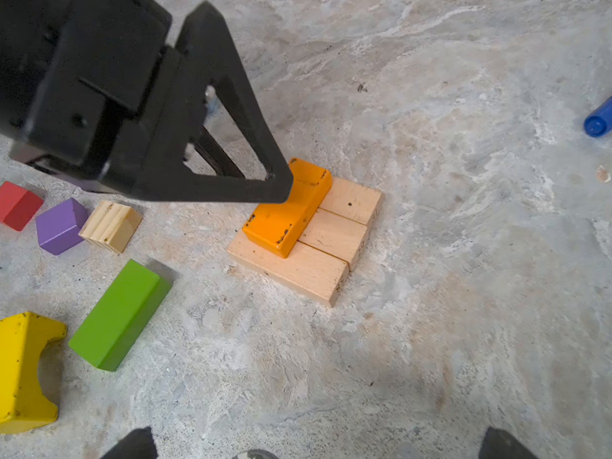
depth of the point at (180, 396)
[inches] Approximately 7.6 inches.
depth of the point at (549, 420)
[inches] Approximately 6.0 inches.
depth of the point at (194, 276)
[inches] Approximately 9.0 inches.
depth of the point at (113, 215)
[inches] Approximately 9.9 inches.
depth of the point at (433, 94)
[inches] Approximately 10.5 inches.
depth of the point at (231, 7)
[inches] Approximately 15.0 inches.
